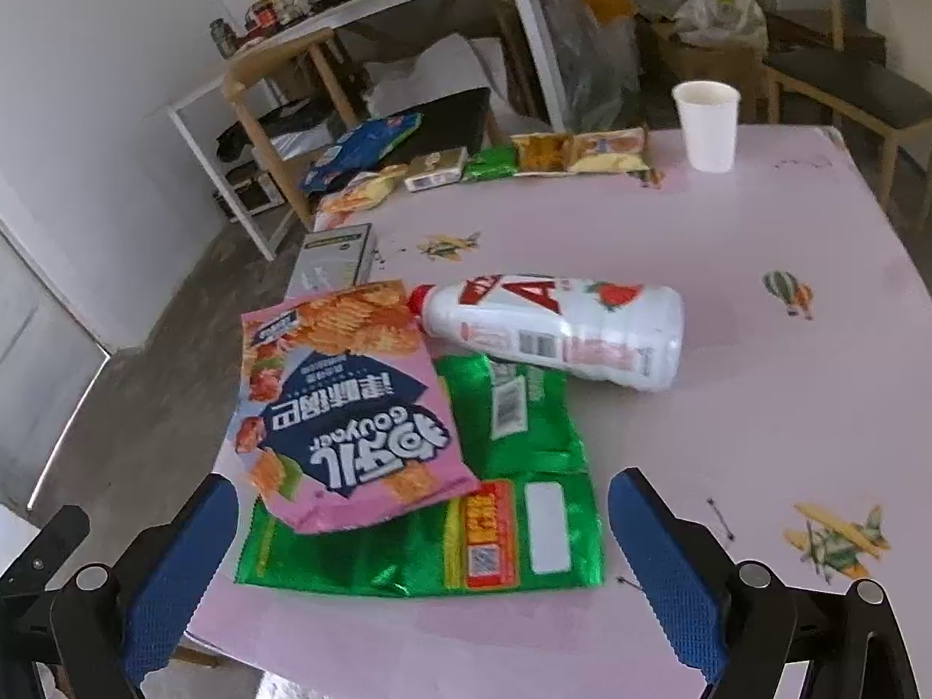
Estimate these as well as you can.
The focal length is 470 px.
1. Which is more close to camera, the flat grey box or the flat green bag?
the flat green bag
2. How far back from the lens is the pink table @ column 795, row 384?
9.0 inches
3. Looking at this photo, what's the depth of the white paper cup?
13.9 inches
4. Quick one: is the white plastic bottle under 1 inch wide?
no
5. I need the actual distance from the white paper cup @ column 706, row 128 to the white plastic bottle @ column 566, row 326, not the on-screen one.
11.5 inches
